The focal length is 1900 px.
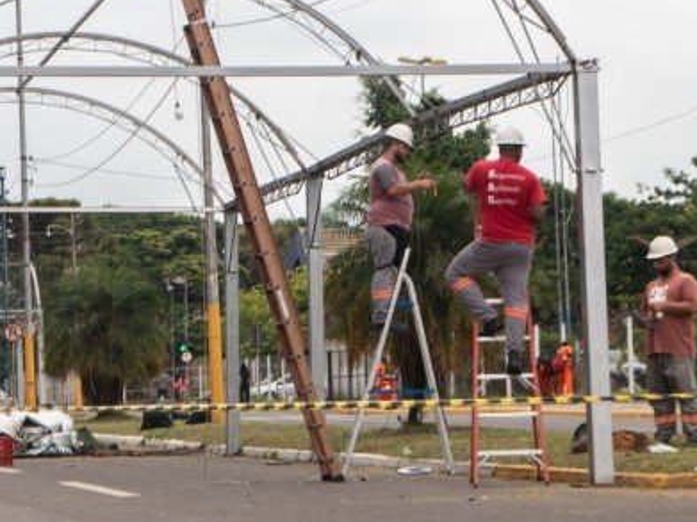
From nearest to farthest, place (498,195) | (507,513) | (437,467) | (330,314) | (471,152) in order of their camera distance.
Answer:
(507,513) < (498,195) < (437,467) < (330,314) < (471,152)

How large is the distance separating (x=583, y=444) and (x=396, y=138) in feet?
12.1

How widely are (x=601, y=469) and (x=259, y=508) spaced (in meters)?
3.07

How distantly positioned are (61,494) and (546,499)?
492cm

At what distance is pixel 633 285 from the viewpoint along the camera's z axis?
73.3 metres

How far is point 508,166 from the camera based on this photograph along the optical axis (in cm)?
1605

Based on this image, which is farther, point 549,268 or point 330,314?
point 549,268

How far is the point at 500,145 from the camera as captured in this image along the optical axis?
1633 cm

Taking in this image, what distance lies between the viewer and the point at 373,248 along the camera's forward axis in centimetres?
1700

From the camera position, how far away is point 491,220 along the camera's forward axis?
53.1 feet

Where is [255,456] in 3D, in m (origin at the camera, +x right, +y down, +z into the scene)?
(-1.22, 2.59, 25.08)

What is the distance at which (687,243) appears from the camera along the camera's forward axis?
239 feet

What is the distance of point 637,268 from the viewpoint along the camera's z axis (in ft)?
241

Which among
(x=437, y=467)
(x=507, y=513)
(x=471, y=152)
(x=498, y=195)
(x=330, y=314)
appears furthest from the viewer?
(x=471, y=152)

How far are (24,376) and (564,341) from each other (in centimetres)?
1673

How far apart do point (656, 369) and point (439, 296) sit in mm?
7722

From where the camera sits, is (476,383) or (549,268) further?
(549,268)

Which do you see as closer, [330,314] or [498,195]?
[498,195]

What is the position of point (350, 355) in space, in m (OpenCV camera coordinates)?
(0.03, 1.34, 26.93)

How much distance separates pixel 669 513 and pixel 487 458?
254 inches

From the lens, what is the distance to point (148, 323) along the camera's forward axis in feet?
160

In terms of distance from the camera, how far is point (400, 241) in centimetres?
1712

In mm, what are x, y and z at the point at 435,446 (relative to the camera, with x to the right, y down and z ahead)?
(1028, 2181, 22308)
